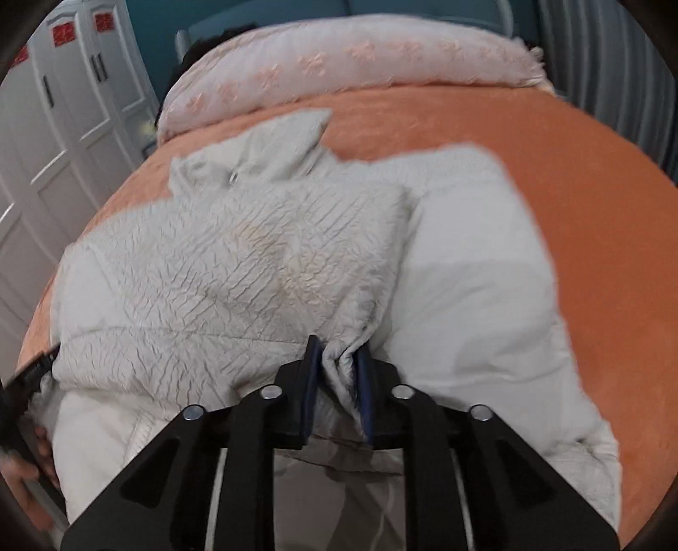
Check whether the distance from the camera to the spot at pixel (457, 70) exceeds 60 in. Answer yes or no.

no

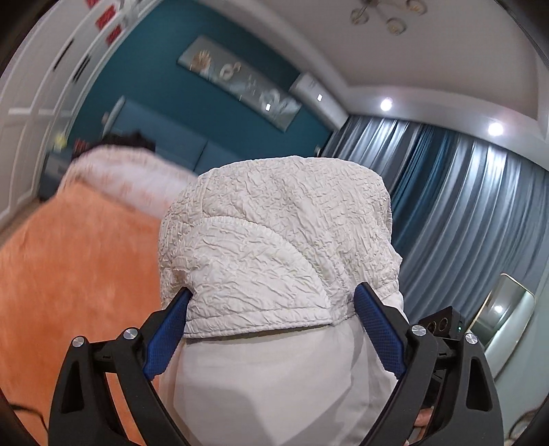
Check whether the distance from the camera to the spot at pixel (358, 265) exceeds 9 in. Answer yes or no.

no

